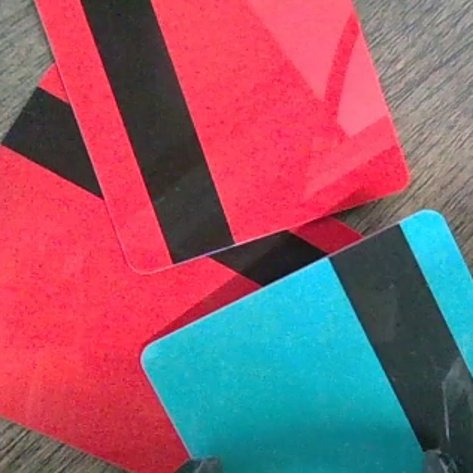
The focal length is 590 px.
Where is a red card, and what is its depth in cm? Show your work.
Pixel: (205, 35)
Edge pixels: (70, 99), (352, 4)
Span in the image = √((352 - 70)² + (99 - 4)²) = 298 px
True span ≈ 5.4 cm
Depth = focal length · true span / span in the image = 590 · 5.4 / 298 = 10.7 cm
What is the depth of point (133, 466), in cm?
9.4
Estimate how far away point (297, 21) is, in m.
0.11
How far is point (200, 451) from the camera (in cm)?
9.5
